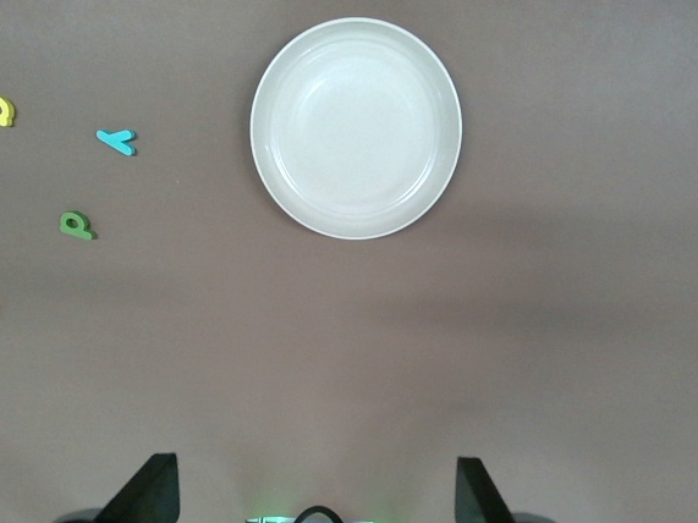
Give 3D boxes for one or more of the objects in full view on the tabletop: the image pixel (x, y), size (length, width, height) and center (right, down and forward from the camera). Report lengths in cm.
white plate: [356, 125], [19.2, 19.1, 2.0], [0.8, -12.0, 46.4] cm

